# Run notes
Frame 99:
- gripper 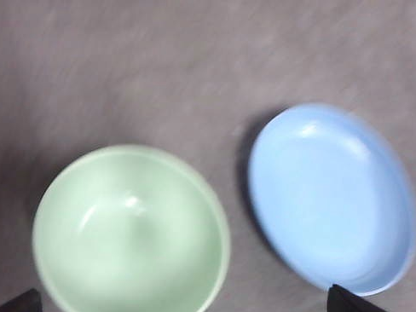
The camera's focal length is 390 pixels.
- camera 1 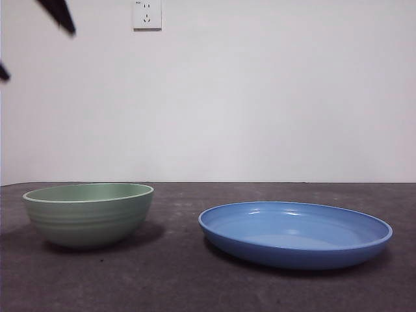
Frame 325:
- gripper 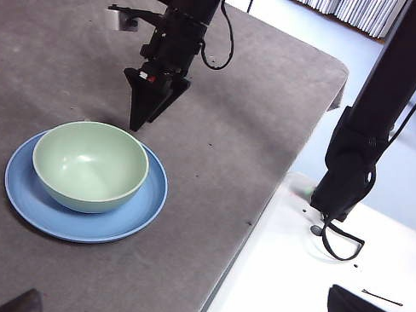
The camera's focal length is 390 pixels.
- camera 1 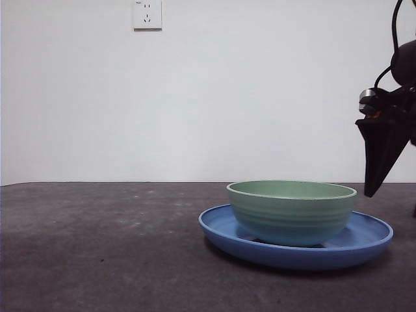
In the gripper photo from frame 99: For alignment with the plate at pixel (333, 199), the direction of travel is right.
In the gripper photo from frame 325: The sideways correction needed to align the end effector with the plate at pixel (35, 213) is one hundred eighty-three millimetres left.
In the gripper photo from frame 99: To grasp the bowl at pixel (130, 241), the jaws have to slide left.
